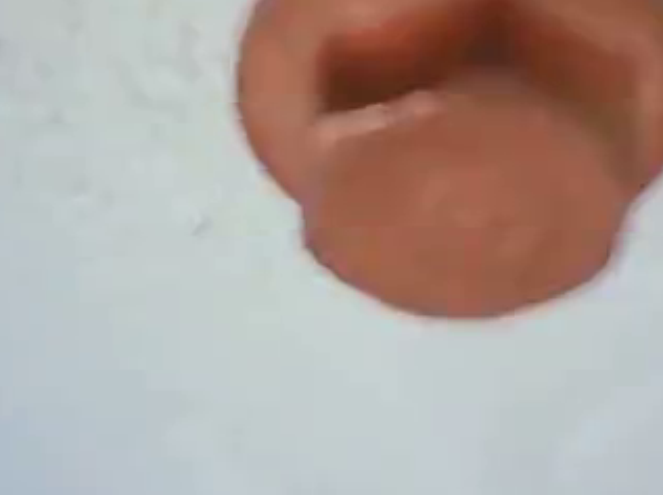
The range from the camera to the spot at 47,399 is 226 millimetres.
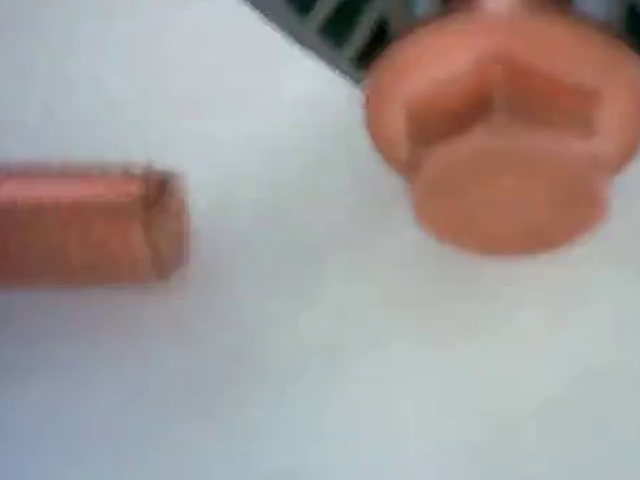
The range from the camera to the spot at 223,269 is 129 millimetres.
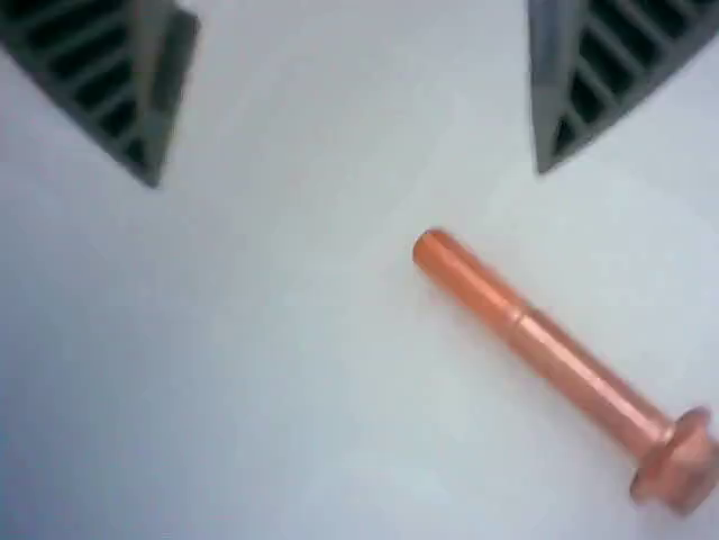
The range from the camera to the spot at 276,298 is 228 millimetres.
